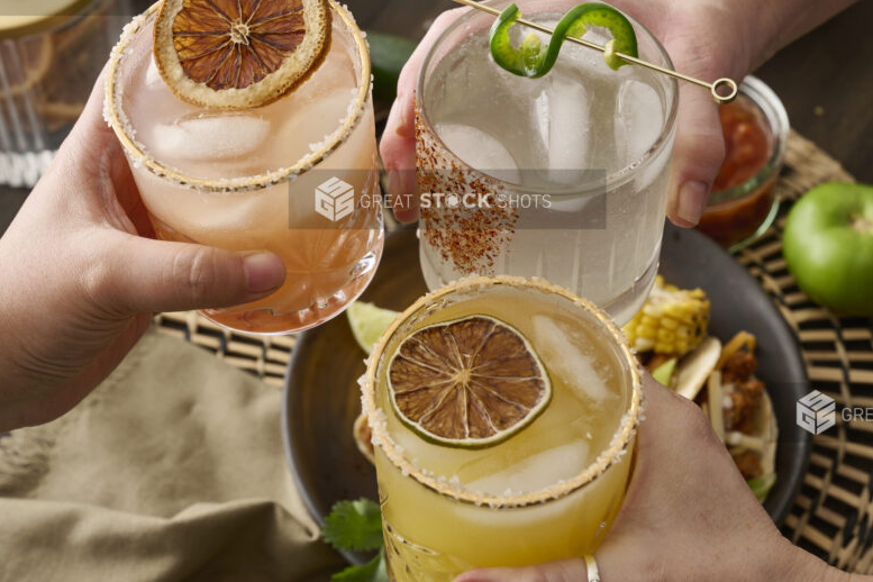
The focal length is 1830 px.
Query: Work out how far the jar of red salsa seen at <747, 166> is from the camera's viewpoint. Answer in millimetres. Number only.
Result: 871
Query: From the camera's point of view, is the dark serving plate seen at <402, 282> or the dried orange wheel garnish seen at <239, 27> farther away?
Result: dark serving plate
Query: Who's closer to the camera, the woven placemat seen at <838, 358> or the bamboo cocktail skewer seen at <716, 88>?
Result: bamboo cocktail skewer
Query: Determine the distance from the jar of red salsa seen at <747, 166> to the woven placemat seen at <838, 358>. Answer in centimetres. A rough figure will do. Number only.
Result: 10
